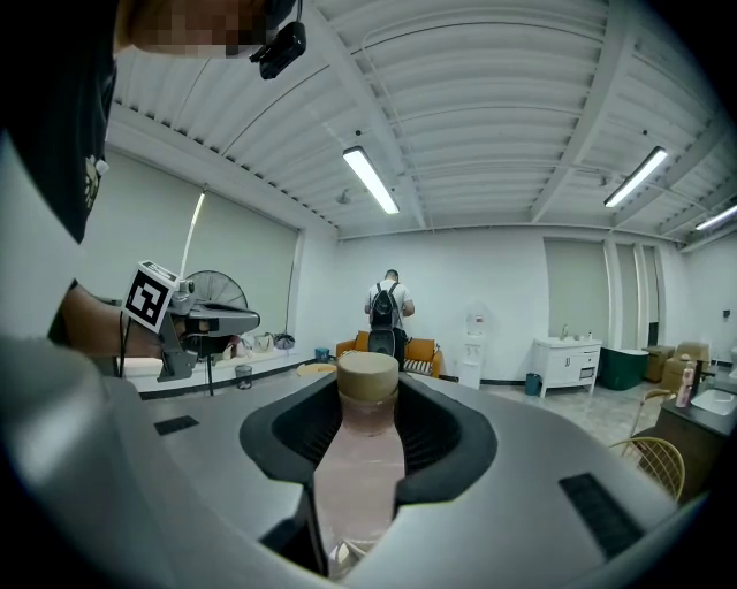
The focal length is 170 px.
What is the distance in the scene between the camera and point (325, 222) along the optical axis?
3.616m

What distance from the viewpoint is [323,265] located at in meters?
3.667

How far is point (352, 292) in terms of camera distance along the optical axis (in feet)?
12.470

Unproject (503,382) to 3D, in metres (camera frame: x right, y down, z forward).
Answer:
(2.285, 1.552, 2.311)

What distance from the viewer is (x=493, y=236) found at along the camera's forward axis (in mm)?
2676

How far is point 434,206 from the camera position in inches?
106.72

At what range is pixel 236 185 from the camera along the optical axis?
1.907m

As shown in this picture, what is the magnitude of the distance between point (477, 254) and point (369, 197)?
211.5 cm

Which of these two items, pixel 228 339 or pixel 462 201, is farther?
pixel 462 201

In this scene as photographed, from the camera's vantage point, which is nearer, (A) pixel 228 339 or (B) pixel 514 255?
(A) pixel 228 339

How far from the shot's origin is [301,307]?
10.443 feet

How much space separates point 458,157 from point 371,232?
2267mm

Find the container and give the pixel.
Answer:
(366, 437)

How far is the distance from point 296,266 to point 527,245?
13.885ft

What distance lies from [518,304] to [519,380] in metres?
1.279

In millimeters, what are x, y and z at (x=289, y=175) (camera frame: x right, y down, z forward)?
(-1110, -1642, 2136)

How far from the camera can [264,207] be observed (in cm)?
248.6

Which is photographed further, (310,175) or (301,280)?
(301,280)
